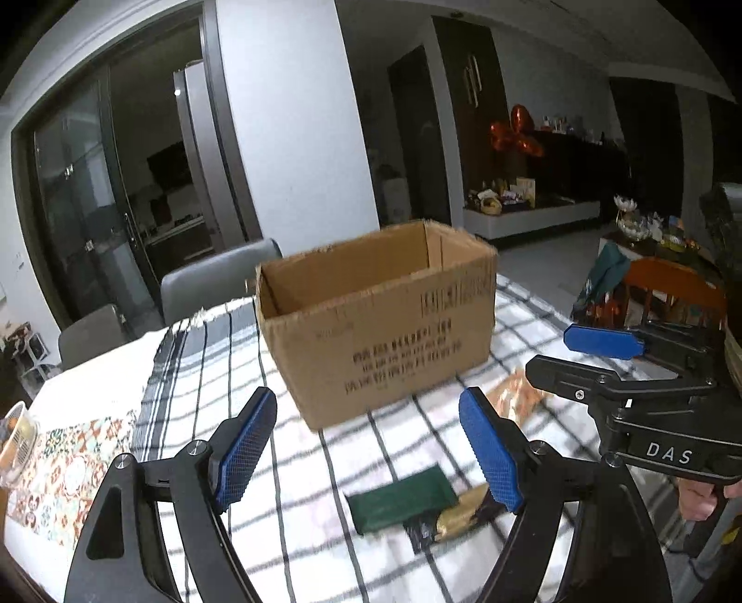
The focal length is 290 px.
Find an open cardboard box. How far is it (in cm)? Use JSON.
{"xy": [385, 320], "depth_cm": 24.4}
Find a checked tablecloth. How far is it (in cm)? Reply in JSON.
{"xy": [297, 464], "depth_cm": 26.0}
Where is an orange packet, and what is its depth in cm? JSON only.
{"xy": [517, 394], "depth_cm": 24.3}
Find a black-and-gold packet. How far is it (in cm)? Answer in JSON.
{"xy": [457, 517], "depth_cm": 17.9}
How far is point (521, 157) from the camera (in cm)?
206.6
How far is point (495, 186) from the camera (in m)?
2.261
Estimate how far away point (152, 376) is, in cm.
43.0
